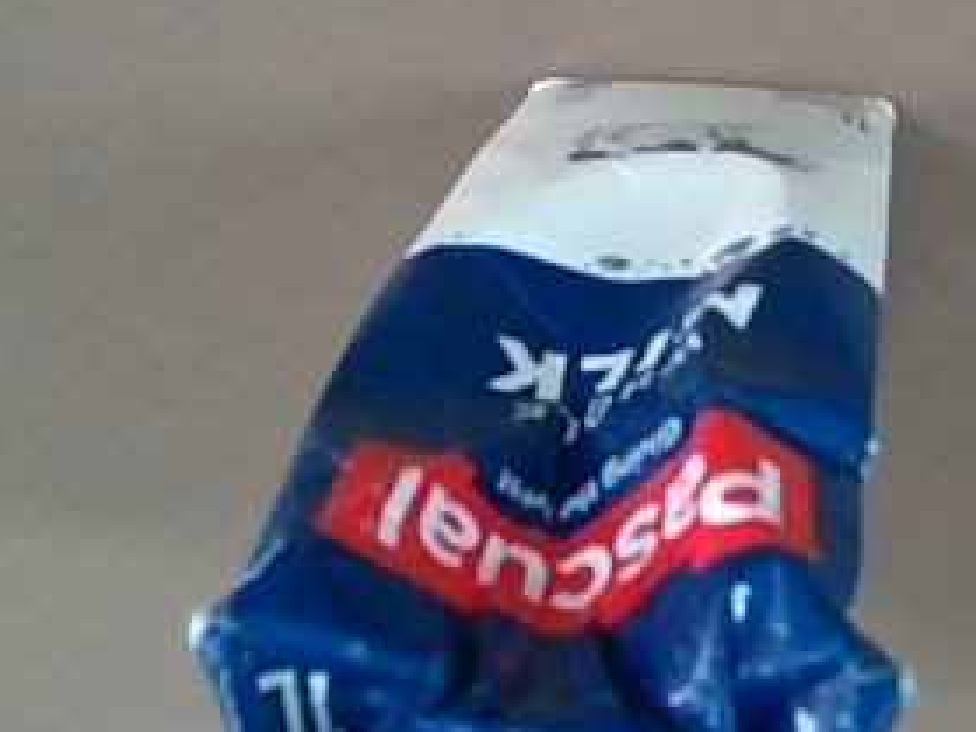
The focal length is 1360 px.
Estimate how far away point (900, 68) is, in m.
0.267
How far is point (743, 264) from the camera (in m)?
0.165
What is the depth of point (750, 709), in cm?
10.7
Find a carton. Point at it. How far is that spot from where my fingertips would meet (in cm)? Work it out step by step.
Where the fingertips would meet: at (587, 702), depth ~ 16.4 cm
Carton: at (596, 488), depth ~ 12.9 cm
Ahead = object depth - fingertip depth = 12.9 - 16.4 = -3.5 cm
Right of the fingertips ~ 0.3 cm
Down from the fingertips ~ -3.3 cm
Distance = sqrt(ahead**2 + right**2 + down**2) = sqrt((-3.5)**2 + 0.3**2 + (-3.3)**2) = 4.8 cm
